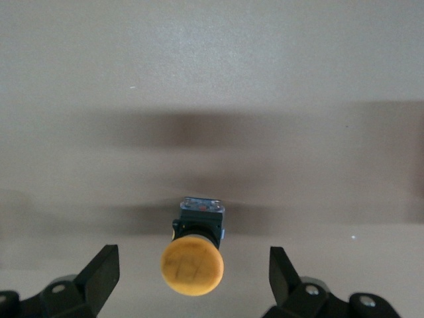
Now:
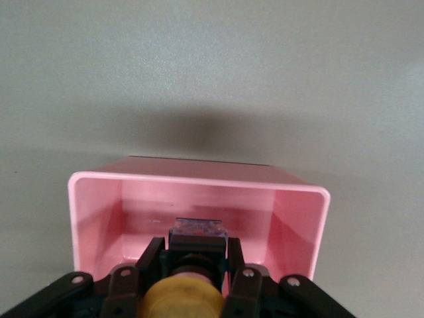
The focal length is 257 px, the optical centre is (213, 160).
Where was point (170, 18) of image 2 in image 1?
out of view
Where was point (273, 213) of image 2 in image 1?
out of view
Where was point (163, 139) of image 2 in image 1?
out of view
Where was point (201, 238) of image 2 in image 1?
moved
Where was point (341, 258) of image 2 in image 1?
out of view
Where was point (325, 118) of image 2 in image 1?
out of view
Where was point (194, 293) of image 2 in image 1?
moved
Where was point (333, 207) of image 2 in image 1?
out of view
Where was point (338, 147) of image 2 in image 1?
out of view
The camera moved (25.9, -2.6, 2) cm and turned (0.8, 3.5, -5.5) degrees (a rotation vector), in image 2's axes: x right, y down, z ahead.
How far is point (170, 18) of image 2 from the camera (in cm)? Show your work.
Match in image 1: out of view, so can't triangulate
Depth ≈ 18.0 cm
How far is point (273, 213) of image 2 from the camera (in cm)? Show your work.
Match in image 1: out of view, so can't triangulate
Depth ≈ 21.5 cm
